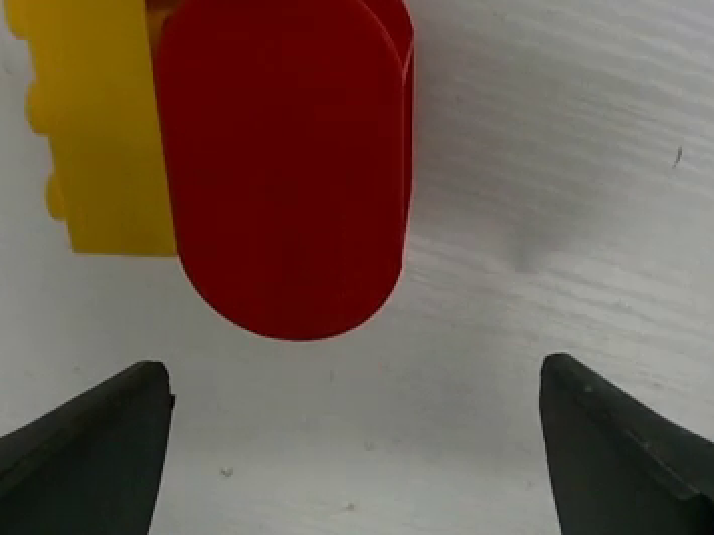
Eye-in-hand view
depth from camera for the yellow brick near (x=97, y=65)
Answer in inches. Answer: ~4.7 in.
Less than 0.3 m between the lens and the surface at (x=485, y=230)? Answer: Yes.
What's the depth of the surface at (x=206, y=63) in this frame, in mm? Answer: ~113 mm.
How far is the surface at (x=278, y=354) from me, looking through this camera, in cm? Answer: ~18.4 cm.
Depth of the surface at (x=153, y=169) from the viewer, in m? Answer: ~0.125 m.
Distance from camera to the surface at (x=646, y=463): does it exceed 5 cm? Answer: Yes.
